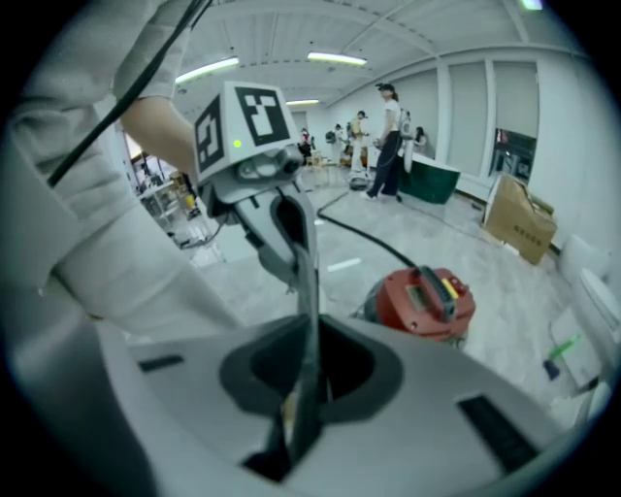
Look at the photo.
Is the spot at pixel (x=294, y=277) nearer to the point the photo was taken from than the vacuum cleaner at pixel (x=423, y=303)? Yes
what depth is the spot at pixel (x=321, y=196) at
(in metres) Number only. 2.255
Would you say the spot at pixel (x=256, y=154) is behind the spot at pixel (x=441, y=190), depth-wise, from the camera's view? No
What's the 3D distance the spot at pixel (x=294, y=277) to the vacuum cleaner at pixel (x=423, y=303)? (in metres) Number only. 0.296
